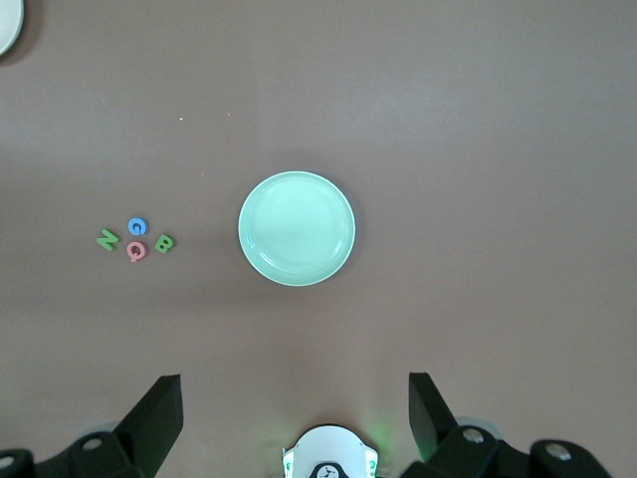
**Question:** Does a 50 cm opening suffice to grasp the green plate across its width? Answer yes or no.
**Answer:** yes

